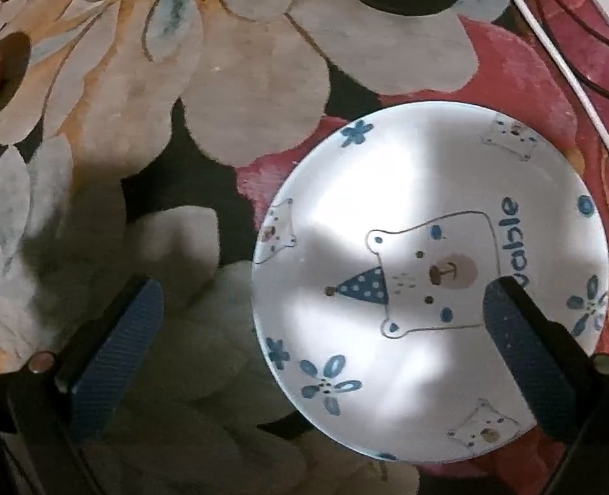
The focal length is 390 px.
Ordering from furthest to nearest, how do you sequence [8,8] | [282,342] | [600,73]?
[8,8]
[600,73]
[282,342]

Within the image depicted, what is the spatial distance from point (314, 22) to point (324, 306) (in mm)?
201

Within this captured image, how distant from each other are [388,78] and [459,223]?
11.4cm

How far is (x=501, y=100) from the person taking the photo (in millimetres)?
230

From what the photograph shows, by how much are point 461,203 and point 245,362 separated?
16.4 cm

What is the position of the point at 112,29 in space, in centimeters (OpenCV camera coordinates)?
(-17.6, -18.5, 27.3)

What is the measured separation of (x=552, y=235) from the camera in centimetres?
18.3

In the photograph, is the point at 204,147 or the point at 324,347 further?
the point at 204,147

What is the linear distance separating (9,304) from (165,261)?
17.7 centimetres

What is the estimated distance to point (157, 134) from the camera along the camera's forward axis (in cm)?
25.9

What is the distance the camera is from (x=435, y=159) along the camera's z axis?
0.197 m

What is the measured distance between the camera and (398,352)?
20.2 cm

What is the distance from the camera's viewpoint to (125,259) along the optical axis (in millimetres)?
256

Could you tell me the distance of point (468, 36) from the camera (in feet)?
0.770

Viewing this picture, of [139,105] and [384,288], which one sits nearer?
[384,288]

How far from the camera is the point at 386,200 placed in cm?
20.6

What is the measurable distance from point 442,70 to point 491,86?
0.125 feet

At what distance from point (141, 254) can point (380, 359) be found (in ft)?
0.564

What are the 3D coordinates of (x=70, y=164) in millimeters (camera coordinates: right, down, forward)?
(-192, -59, 268)

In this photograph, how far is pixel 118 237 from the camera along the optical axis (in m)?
0.258

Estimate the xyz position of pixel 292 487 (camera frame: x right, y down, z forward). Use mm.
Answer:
(-9, 167, 229)

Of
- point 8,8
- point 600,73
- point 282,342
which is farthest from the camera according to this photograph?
point 8,8

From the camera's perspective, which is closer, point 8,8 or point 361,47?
point 361,47
